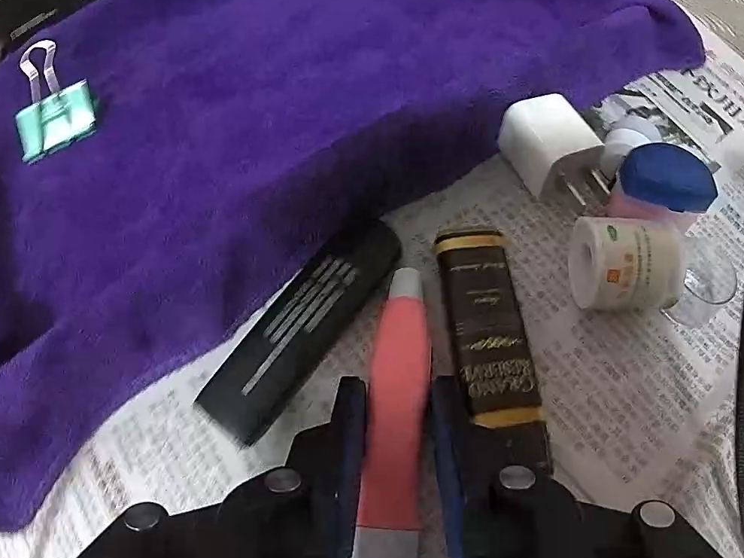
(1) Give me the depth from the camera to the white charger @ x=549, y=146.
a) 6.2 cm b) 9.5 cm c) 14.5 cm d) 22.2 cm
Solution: c
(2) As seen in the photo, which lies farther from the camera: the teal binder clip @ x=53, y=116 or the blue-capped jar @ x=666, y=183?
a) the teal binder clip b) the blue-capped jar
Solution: a
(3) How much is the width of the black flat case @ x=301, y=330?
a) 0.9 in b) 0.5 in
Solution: a
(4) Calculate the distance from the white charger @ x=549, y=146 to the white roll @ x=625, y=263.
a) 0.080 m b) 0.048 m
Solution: b
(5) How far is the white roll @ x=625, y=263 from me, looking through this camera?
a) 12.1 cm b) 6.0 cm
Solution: a
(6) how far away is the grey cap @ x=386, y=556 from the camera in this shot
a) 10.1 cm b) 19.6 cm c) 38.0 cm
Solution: a
